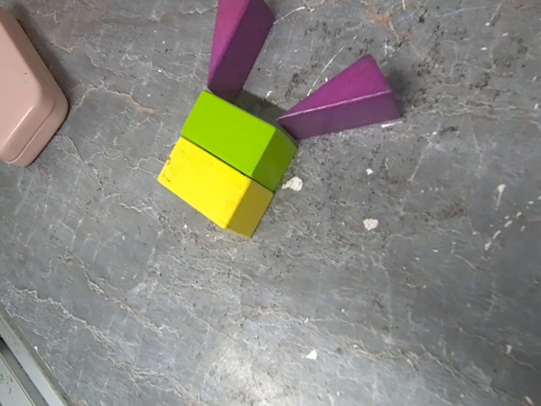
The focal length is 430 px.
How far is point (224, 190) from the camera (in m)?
0.239
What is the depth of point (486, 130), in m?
0.219
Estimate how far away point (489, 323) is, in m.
0.200
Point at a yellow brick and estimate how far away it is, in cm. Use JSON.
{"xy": [232, 201], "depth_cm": 23.6}
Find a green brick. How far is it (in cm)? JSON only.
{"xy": [245, 141], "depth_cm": 24.1}
